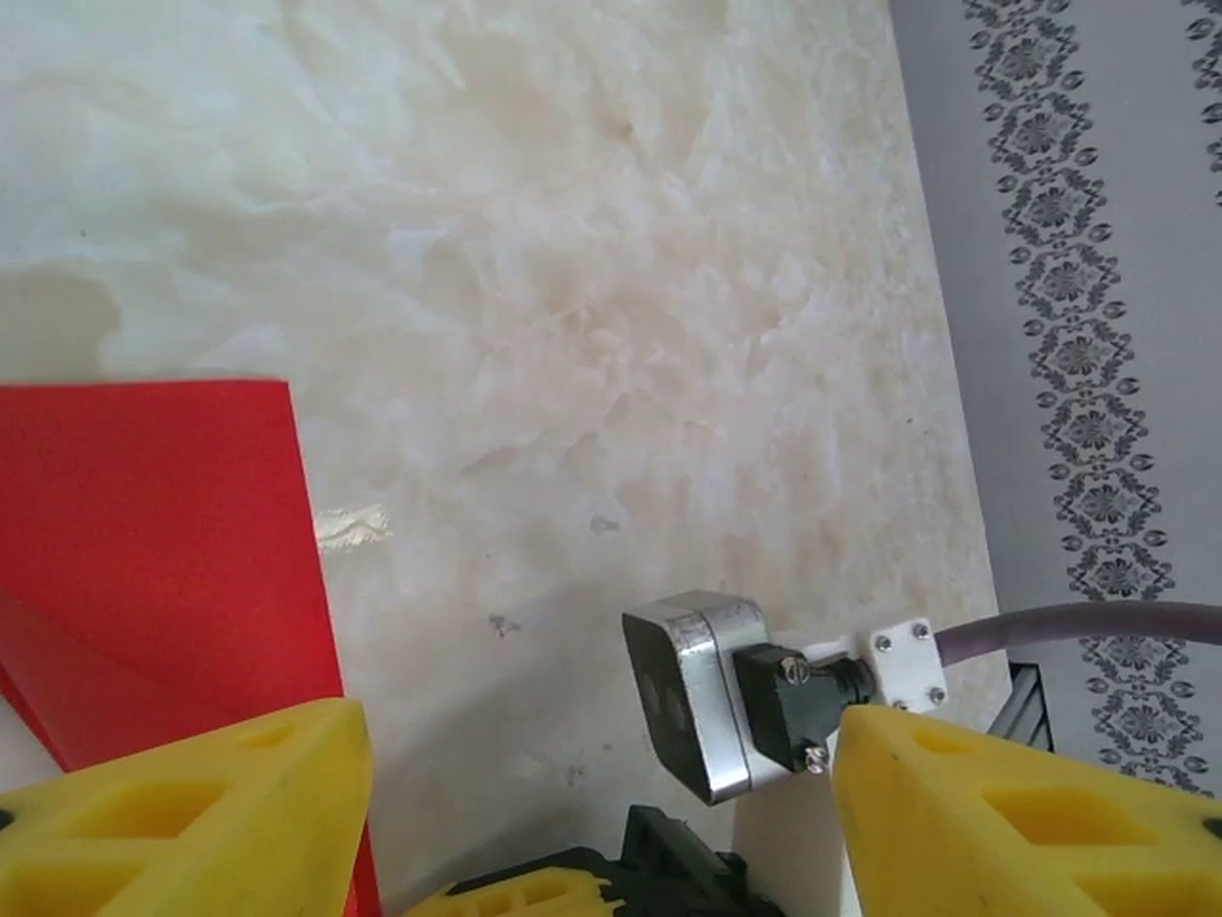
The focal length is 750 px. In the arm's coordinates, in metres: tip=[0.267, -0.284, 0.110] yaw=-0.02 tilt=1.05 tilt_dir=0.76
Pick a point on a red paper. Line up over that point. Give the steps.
Red paper: pixel (163, 610)
Spot straight below the gripper: (236, 688)
Offset right in the image ≈ -0.016 m
Offset up in the image ≈ 0.016 m
Image right, in the arm's axes = (cos(yaw), sin(yaw)) = (cos(-0.02), sin(-0.02)) = (1.000, -0.020)
Image up, in the arm's axes = (-sin(yaw), cos(yaw)) = (0.020, 1.000)
Move = offset right × image right + offset up × image up = -0.016 × (1.000, -0.020) + 0.016 × (0.020, 1.000) = (-0.016, 0.016) m
Goal = tip + move = (0.267, -0.284) + (-0.016, 0.016) = (0.251, -0.268) m
Length of the move = √((-0.016)² + 0.016²) = 0.023 m
Lined up before moving (within 0.02 m)? 0.023 ≥ 0.02, so no
